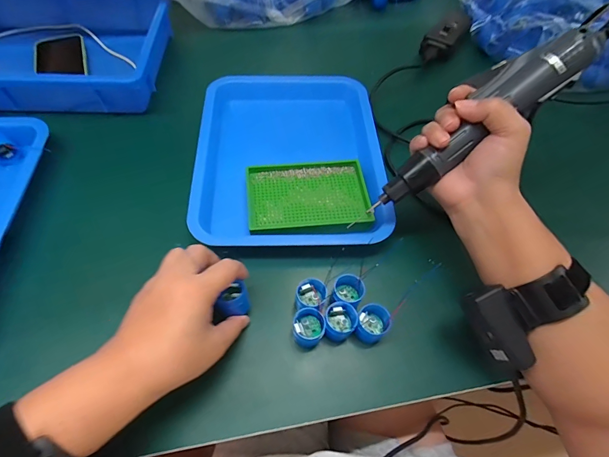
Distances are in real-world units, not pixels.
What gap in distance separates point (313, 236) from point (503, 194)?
178 mm

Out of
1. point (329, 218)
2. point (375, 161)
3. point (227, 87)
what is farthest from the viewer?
point (227, 87)

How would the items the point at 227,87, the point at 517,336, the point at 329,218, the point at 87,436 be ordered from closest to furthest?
the point at 87,436 < the point at 517,336 < the point at 329,218 < the point at 227,87

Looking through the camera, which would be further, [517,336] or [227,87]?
[227,87]

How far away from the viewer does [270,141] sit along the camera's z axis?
0.540 m

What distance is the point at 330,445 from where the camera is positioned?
1.407 feet

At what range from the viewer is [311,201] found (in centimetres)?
39.6

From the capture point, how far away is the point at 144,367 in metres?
0.223

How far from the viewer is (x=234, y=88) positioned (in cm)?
48.7

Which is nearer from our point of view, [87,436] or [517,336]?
[87,436]

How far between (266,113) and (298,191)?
0.594 ft

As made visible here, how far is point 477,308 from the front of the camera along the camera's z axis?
10.95 inches

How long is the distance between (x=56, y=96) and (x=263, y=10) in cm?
36.4

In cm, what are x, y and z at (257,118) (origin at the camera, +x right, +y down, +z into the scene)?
(-7.2, -16.6, 51.9)

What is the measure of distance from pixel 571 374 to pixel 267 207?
1.014 feet

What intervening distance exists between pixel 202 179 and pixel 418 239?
0.264 m

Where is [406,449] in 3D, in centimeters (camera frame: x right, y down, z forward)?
(11.6, 25.2, 38.4)

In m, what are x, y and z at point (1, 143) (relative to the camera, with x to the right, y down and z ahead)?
(-0.381, -0.107, 0.409)

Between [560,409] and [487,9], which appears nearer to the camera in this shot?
[560,409]

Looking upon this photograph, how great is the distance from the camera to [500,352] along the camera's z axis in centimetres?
28.4

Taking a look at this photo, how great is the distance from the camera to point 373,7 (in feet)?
2.336

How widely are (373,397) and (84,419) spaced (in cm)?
22.6

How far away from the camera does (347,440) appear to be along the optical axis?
0.419 m
